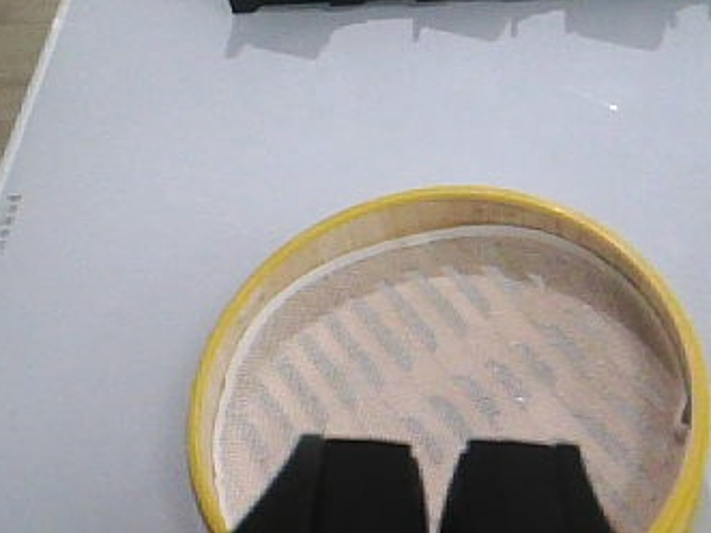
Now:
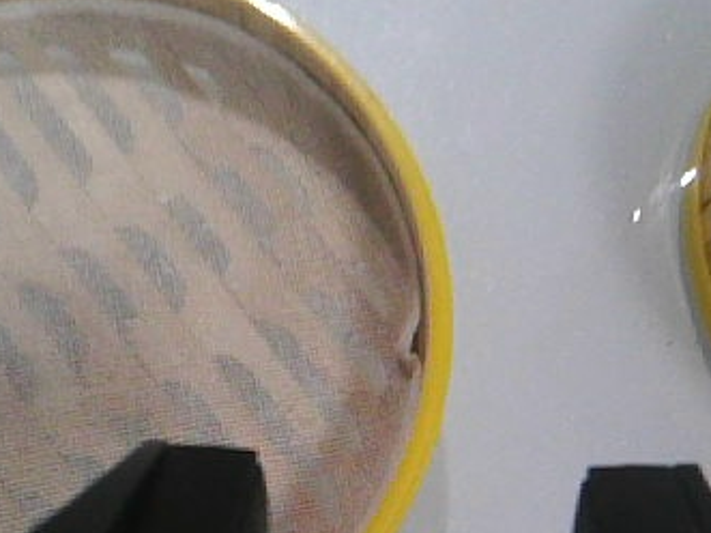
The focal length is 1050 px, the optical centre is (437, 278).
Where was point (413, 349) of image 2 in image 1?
[683, 421]
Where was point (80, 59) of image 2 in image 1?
[457, 266]
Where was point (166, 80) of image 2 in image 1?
[509, 274]
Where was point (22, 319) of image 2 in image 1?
[431, 417]
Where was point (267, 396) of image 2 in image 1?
[587, 460]
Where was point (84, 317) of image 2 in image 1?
[469, 415]
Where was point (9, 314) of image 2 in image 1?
[424, 415]
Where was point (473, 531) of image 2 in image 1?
out of view
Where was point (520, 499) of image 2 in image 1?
out of view
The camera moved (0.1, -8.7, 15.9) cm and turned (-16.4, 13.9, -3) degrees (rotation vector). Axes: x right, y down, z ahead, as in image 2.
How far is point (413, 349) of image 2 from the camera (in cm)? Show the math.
Match in image 1: (683, 421)
Lens distortion: small
Corrected for the turn = (683, 421) rotated by (16.4, -13.9, 3) degrees = (423, 123)
Disparity in y = 123 - 349 = -226 px
Pixels from centre = 123 - 278 = -155 px
Depth = (focal length · move down - pixels from centre · move ahead) / disparity = (1050 · (-8.7) - (-155) · 15.9) / (-226) = (-9135 - (-2464.5)) / (-226) = -6670.5 / (-226) = 29.5 cm
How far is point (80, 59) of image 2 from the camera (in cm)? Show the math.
Match in image 1: (457, 266)
Lens distortion: small
Corrected for the turn = (457, 266) rotated by (16.4, -13.9, 3) degrees = (200, -56)
Disparity in x = 200 - 80 = 120 px
Pixels from centre = 200 - 437 = -237 px
Depth = (focal length · move right - pixels from centre · move ahead) / disparity = (1050 · 0.1 - (-237) · 15.9) / 120 = (105 - (-3768.3)) / 120 = 3873.3 / 120 = 32.3 cm
